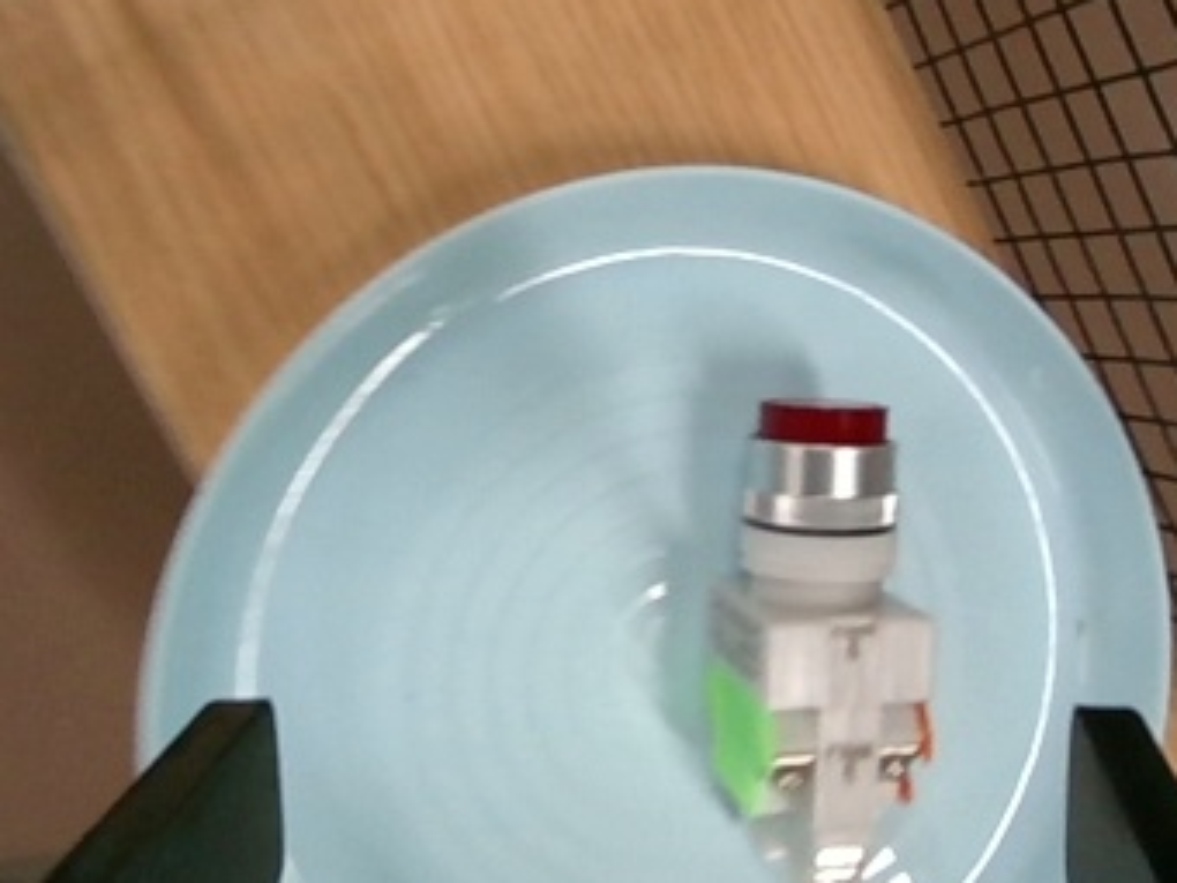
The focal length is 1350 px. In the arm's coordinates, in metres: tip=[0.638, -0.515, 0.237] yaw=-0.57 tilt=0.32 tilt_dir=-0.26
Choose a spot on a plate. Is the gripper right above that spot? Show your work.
Plate: at (458, 538)
Spot straight below the gripper: (561, 621)
Offset right in the image ~ -0.018 m
Offset up in the image ~ 0.017 m
Image right, in the arm's axes = (cos(yaw), sin(yaw)) = (cos(-0.57), sin(-0.57)) = (0.842, -0.540)
Image up, in the arm's axes = (-sin(yaw), cos(yaw)) = (0.540, 0.842)
Move = offset right * image right + offset up * image up = -0.018 * (0.842, -0.540) + 0.017 * (0.540, 0.842) = (-0.006, 0.024) m
Goal = tip + move = (0.638, -0.515) + (-0.006, 0.024) = (0.632, -0.491) m
Length of the move = sqrt((-0.006)**2 + 0.024**2) = 0.025 m
Lined up (within 0.02 m)? 0.025 >= 0.02, so no
